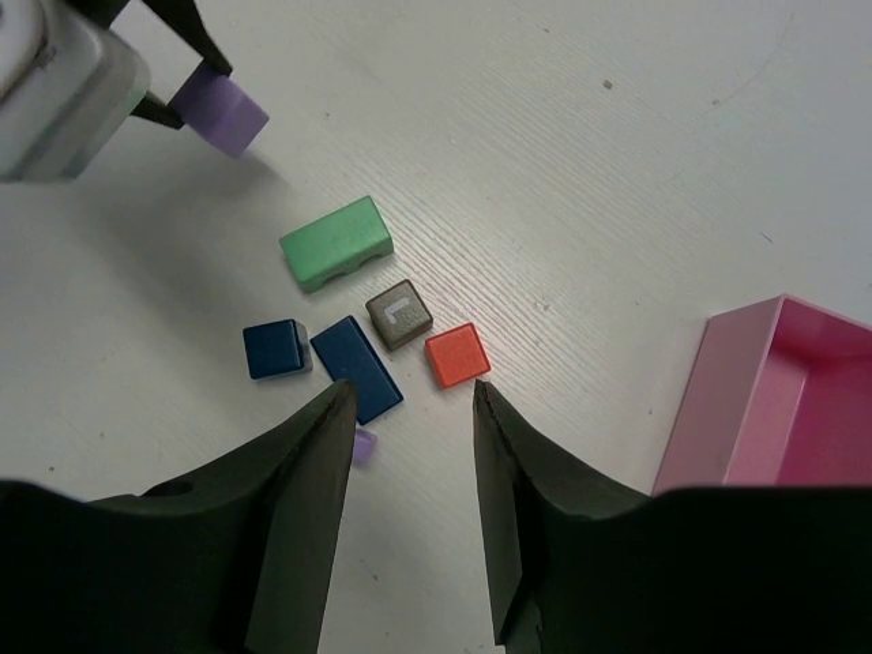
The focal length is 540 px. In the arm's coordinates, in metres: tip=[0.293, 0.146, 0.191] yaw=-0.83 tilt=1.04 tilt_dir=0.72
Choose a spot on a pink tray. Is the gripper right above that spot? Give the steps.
Pink tray: pixel (777, 408)
Spot straight below the gripper: (417, 406)
Offset right in the picture ≈ 0.224 m
Offset up in the picture ≈ 0.000 m
Picture right, in the arm's axes = (cos(yaw), sin(yaw)) = (cos(-0.83), sin(-0.83)) = (0.675, -0.738)
Picture up, in the arm's axes = (-sin(yaw), cos(yaw)) = (0.738, 0.675)
Move = offset right · picture right + offset up · picture up = 0.224 · (0.675, -0.738) + 0.000 · (0.738, 0.675) = (0.151, -0.165) m
Goal = tip + move = (0.293, 0.146) + (0.151, -0.165) = (0.444, -0.019) m
Length of the move = √(0.151² + (-0.165)²) = 0.224 m
Lined up (within 0.02 m)? 0.224 ≥ 0.02, so no
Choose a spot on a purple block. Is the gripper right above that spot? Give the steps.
Purple block: pixel (210, 102)
Spot straight below the gripper: (417, 406)
Offset right in the picture ≈ -0.102 m
Offset up in the picture ≈ 0.143 m
Picture right, in the arm's axes = (cos(yaw), sin(yaw)) = (cos(-0.83), sin(-0.83)) = (0.675, -0.738)
Picture up, in the arm's axes = (-sin(yaw), cos(yaw)) = (0.738, 0.675)
Move = offset right · picture right + offset up · picture up = -0.102 · (0.675, -0.738) + 0.143 · (0.738, 0.675) = (0.037, 0.172) m
Goal = tip + move = (0.293, 0.146) + (0.037, 0.172) = (0.330, 0.318) m
Length of the move = √(0.037² + 0.172²) = 0.176 m
Lined up (within 0.02 m)? 0.176 ≥ 0.02, so no
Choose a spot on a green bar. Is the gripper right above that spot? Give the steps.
Green bar: pixel (329, 248)
Spot straight below the gripper: (417, 406)
Offset right in the picture ≈ -0.052 m
Offset up in the picture ≈ 0.088 m
Picture right, in the arm's axes = (cos(yaw), sin(yaw)) = (cos(-0.83), sin(-0.83)) = (0.675, -0.738)
Picture up, in the arm's axes = (-sin(yaw), cos(yaw)) = (0.738, 0.675)
Move = offset right · picture right + offset up · picture up = -0.052 · (0.675, -0.738) + 0.088 · (0.738, 0.675) = (0.030, 0.098) m
Goal = tip + move = (0.293, 0.146) + (0.030, 0.098) = (0.323, 0.244) m
Length of the move = √(0.030² + 0.098²) = 0.102 m
Lined up (within 0.02 m)? 0.102 ≥ 0.02, so no
